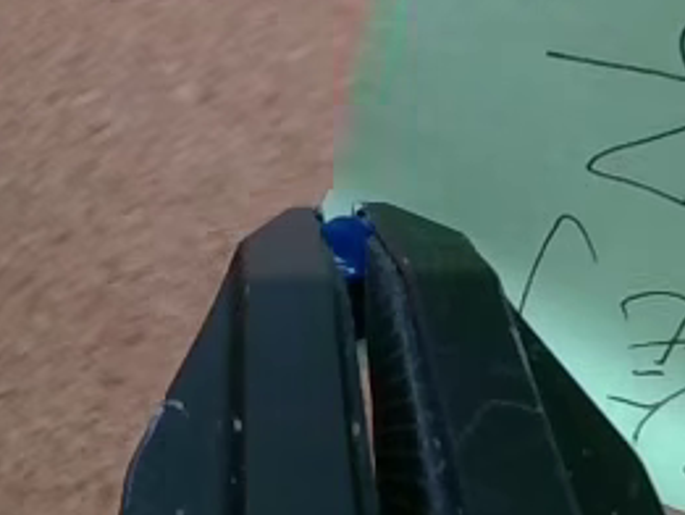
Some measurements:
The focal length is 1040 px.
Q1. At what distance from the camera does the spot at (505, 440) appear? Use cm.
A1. 6.7 cm

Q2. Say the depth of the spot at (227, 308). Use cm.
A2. 7.9 cm

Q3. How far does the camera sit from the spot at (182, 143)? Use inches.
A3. 7.0 in

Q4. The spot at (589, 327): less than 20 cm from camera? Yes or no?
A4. yes

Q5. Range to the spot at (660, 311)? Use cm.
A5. 11.5 cm

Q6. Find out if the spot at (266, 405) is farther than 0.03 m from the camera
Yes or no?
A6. yes

